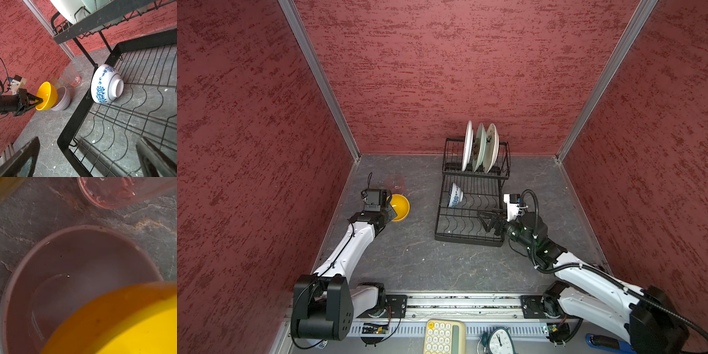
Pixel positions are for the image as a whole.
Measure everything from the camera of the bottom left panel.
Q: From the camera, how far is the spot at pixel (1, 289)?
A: Approximately 18.3 centimeters.
